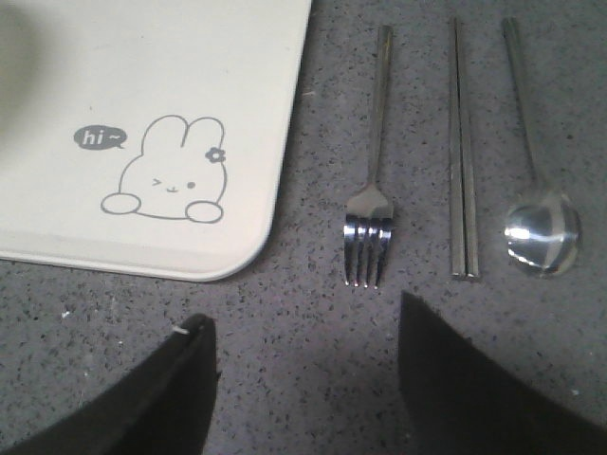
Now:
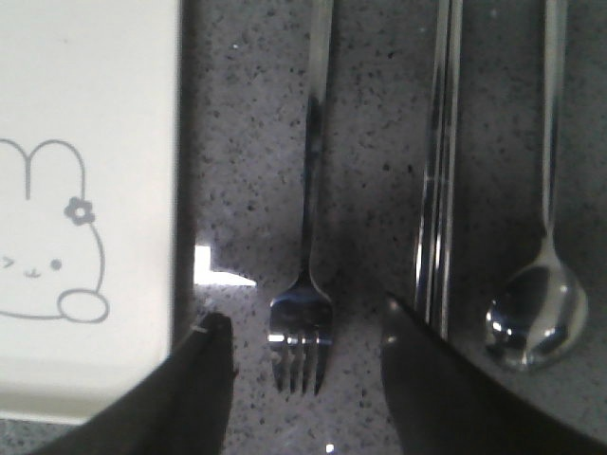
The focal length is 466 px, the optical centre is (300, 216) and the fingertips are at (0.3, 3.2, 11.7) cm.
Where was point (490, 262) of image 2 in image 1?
[503, 200]
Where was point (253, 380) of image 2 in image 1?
[326, 275]
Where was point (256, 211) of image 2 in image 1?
[335, 164]
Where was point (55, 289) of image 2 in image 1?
[186, 200]
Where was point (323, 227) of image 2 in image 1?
[382, 174]
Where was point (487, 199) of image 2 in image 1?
[494, 163]
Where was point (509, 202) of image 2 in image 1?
[510, 165]
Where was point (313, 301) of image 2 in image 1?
[378, 203]
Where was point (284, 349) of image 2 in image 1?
[353, 241]
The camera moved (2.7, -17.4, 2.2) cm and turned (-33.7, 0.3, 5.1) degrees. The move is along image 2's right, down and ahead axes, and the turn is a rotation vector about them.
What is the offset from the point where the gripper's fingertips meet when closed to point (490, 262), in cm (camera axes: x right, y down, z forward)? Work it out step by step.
In image 1: (503, 200)
Lens distortion: small
Without the rotation = (503, 200) rotated by (33.7, -0.3, -5.1) degrees = (532, -143)
Parallax in y = -143 - 262 = -405 px
Pixels from centre = -143 - 216 = -359 px
Depth = (focal length * move down - pixels from centre * move ahead) / parallax = (466 * (-17.4) - (-359) * 2.2) / (-405) = (-8108.4 - (-789.8)) / (-405) = -7318.6 / (-405) = 18.1 cm
Right of the camera = (x - centre x) * depth / focal length = (490 - 300) * 18.1 / 466 = 7.4 cm
Down from the camera = (y - centre y) * depth / focal length = (262 - 216) * 18.1 / 466 = 1.8 cm
Offset = (right, down, depth) - fingertips = (7.4, 1.8, 18.1) - (0.3, 3.2, 11.7) = (7.1, -1.4, 6.4) cm
Is that point where the fingertips would close? no
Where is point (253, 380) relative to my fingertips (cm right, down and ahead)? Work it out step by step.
In image 1: (326, 275)
Lens distortion: small
Without the rotation = (326, 275) rotated by (33.7, -0.3, -5.1) degrees = (318, -19)
Parallax in y = -19 - 380 = -399 px
Pixels from centre = -19 - 216 = -235 px
Depth = (focal length * move down - pixels from centre * move ahead) / parallax = (466 * (-17.4) - (-235) * 2.2) / (-399) = (-8108.4 - (-517)) / (-399) = -7591.4 / (-399) = 19.0 cm
Right of the camera = (x - centre x) * depth / focal length = (253 - 300) * 19.0 / 466 = -1.9 cm
Down from the camera = (y - centre y) * depth / focal length = (380 - 216) * 19.0 / 466 = 6.7 cm
Offset = (right, down, depth) - fingertips = (-1.9, 6.7, 19.0) - (0.3, 3.2, 11.7) = (-2.2, 3.5, 7.3) cm
Is that point where the fingertips would close? no
